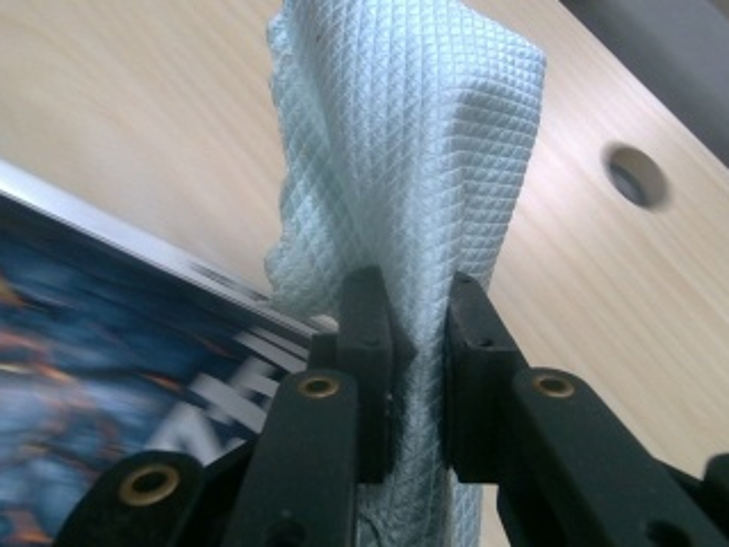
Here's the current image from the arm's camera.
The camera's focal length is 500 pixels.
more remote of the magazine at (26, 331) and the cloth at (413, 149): The magazine
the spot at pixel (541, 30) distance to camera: 34.8 centimeters
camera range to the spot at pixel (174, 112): 22.8 centimeters
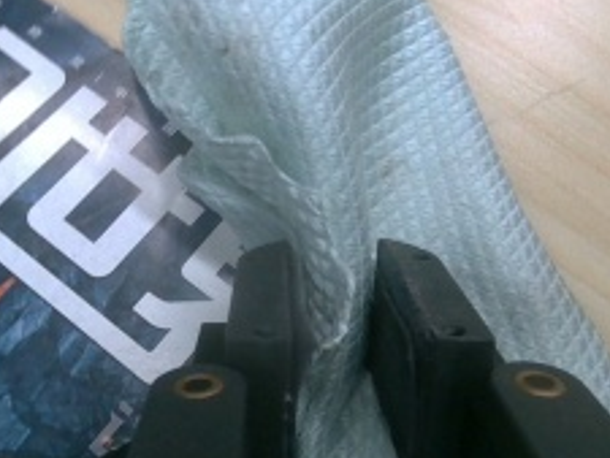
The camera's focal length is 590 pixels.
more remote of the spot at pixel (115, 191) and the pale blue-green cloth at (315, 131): The spot at pixel (115, 191)
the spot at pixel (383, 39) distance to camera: 11.0 centimeters
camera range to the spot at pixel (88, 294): 11.2 centimeters
